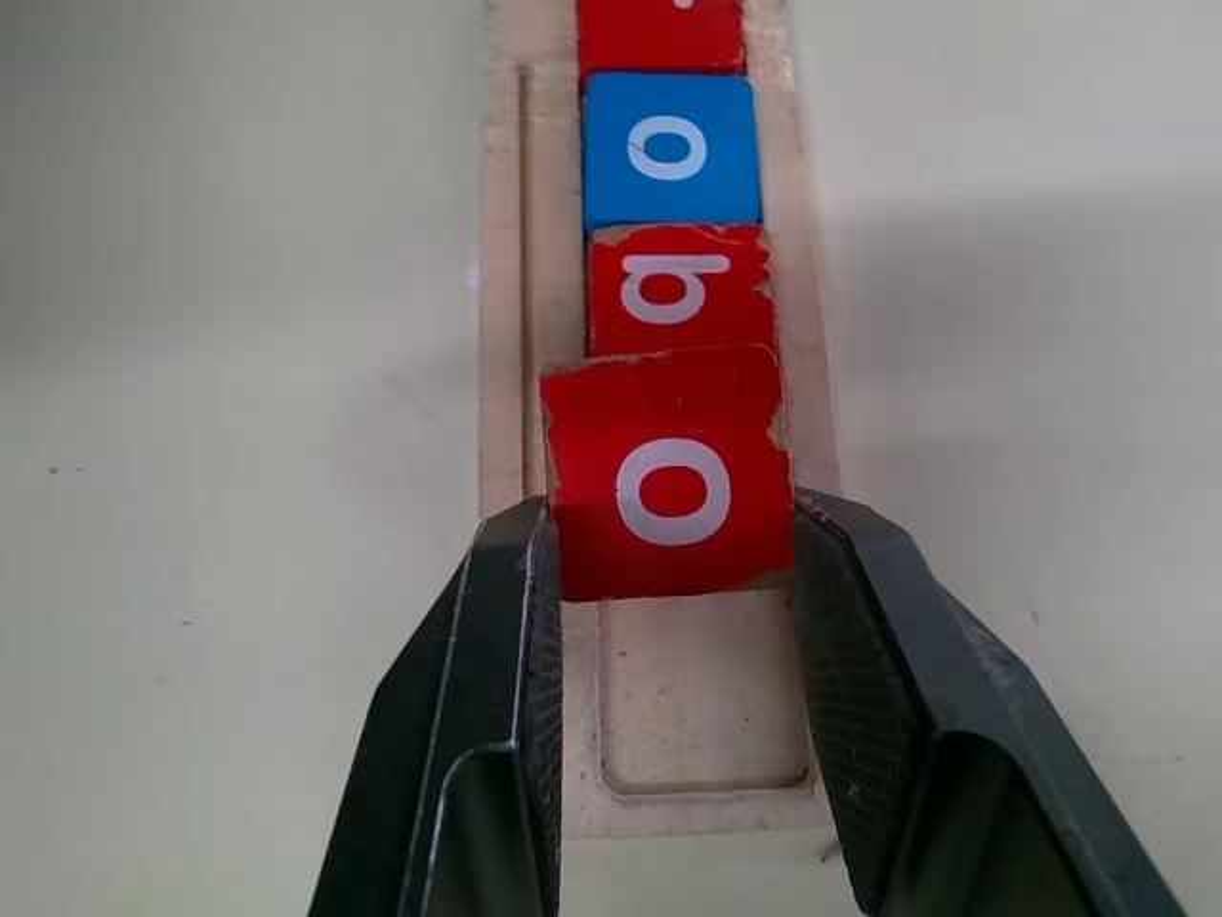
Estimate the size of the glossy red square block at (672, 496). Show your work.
Actual span ≈ 3.0 cm
Opposite edges: (658, 354), (682, 592)
Span in pixels = sqrt((682 - 658)^2 + (592 - 354)^2) = 239 px
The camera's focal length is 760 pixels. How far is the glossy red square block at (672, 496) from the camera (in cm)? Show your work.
Distance from the camera = focal length * actual span / span in pixels = 760 * 3.0 / 239 = 9.5 cm
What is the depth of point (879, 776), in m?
0.07
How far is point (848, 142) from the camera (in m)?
0.15
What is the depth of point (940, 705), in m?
0.06
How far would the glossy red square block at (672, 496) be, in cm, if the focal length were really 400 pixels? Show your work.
Distance from the camera = focal length * actual span / span in pixels = 400 * 3.0 / 239 = 5.0 cm
